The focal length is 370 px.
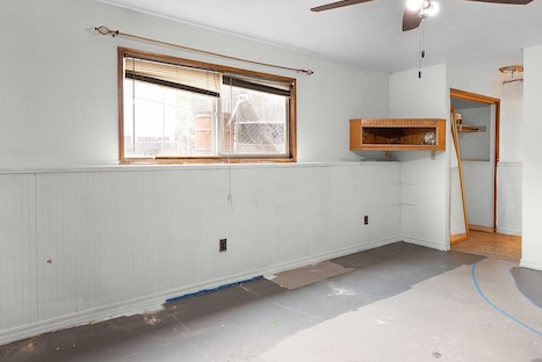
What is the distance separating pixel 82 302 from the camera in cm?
283

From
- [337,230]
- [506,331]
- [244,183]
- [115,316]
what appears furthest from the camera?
[337,230]

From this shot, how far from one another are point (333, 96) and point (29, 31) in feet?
9.85

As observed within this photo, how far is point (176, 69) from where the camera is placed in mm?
3298

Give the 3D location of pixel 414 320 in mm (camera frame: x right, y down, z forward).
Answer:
(1044, 1006, 2681)

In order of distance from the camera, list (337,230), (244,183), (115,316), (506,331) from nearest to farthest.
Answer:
(506,331) → (115,316) → (244,183) → (337,230)

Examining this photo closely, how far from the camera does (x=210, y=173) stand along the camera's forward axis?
335 centimetres

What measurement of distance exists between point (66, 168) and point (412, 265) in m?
3.34

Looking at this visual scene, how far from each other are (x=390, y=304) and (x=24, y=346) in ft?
8.26

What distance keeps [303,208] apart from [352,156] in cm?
112

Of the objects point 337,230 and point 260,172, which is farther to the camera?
point 337,230

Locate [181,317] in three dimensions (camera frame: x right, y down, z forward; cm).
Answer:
(-65, 100, 289)

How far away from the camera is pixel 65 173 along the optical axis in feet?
8.84

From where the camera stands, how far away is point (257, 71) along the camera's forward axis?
3745mm

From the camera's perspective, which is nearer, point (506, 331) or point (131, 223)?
point (506, 331)

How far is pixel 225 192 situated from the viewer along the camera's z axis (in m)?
3.45

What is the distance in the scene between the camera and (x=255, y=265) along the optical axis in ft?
12.2

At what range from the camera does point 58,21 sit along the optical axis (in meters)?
2.69

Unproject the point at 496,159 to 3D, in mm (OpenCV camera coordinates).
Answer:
(3401, -324, 5353)

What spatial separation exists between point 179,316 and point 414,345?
168 centimetres

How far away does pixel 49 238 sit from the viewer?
2.68 meters

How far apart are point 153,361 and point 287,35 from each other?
281 centimetres

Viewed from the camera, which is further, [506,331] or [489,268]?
[489,268]
